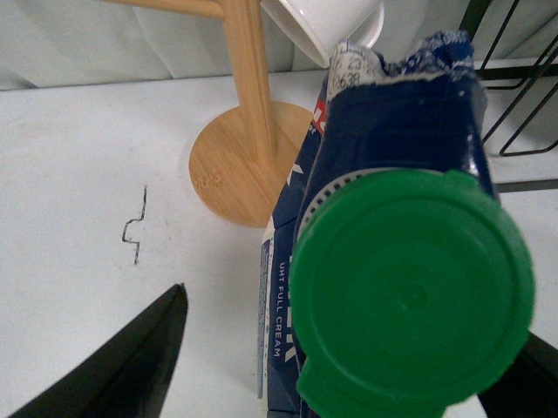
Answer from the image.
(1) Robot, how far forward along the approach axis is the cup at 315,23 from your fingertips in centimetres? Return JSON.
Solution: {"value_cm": 11.9}
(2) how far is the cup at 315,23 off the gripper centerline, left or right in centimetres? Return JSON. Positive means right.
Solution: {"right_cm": 0.9}
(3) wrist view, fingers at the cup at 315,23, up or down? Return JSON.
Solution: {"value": "up"}
